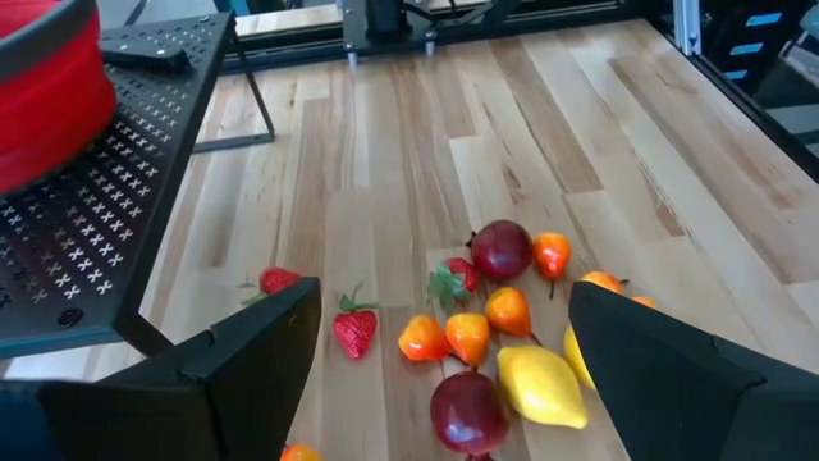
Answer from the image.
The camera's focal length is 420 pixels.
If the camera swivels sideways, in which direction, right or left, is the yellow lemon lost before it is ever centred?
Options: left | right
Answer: left
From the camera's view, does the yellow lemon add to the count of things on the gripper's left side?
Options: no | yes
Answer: no
